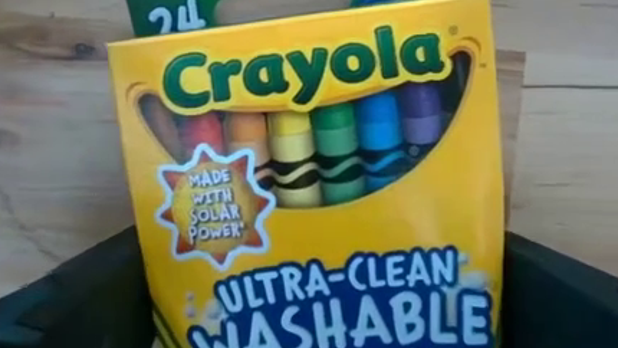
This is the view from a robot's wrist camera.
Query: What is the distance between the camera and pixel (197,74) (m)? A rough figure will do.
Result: 0.08
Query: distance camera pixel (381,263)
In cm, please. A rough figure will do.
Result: 8
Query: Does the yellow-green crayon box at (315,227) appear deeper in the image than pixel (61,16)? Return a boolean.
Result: False
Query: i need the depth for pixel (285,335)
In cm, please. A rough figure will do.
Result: 8
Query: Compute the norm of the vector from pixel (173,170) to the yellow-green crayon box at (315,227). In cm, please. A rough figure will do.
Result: 3
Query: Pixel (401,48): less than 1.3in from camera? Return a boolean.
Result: False
